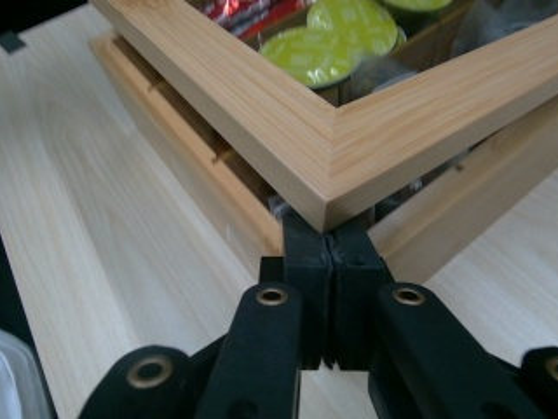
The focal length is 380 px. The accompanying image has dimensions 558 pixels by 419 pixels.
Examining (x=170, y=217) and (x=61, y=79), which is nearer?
(x=170, y=217)

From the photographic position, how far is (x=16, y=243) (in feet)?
0.817

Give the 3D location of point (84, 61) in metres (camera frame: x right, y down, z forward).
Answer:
(-0.188, -0.142, 0.366)

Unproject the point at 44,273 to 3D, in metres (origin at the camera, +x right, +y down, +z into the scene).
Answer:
(-0.144, 0.039, 0.233)

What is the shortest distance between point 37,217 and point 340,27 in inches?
9.17

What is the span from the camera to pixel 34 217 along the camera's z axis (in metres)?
0.260

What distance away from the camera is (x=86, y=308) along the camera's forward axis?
21.5 cm

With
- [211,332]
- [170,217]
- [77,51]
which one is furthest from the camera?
[77,51]

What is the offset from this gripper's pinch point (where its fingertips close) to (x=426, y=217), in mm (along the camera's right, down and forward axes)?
(37, -4, 9)

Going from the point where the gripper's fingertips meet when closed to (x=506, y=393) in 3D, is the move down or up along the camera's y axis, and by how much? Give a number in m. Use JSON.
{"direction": "down", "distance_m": 0.017}

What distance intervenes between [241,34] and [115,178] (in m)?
0.132

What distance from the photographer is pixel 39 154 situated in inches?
11.73

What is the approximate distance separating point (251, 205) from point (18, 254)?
0.195m

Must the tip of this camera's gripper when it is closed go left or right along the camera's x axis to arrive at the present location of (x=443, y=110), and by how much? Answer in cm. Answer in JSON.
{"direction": "right", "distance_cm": 3.1}

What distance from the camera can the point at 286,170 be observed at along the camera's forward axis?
0.287ft

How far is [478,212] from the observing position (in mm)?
168

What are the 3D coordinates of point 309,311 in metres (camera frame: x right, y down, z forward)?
(0.006, 0.021, 0.078)

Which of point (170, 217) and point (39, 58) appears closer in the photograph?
point (170, 217)

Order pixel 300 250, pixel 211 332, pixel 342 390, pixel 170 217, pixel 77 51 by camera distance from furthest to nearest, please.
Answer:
1. pixel 77 51
2. pixel 170 217
3. pixel 211 332
4. pixel 342 390
5. pixel 300 250

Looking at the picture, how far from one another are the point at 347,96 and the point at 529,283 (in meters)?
0.131

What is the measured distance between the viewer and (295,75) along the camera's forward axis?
0.180 metres

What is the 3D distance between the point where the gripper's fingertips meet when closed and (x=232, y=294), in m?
0.109

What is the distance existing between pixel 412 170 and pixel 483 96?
0.030 metres

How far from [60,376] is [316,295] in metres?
0.182

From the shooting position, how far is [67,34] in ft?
1.322

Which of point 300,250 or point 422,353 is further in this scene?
point 300,250

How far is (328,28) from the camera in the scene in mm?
215
